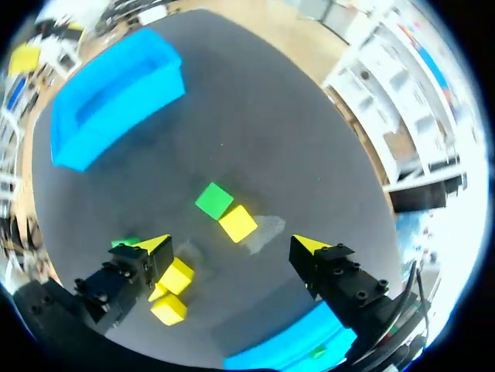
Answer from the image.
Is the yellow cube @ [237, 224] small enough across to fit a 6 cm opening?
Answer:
Yes
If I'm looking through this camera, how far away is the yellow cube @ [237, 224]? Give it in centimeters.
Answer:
That's 16.5 cm.
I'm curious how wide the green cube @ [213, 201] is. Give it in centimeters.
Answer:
The green cube @ [213, 201]: about 2.9 cm.
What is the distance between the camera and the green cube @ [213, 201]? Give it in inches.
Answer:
Close to 6.5 in.
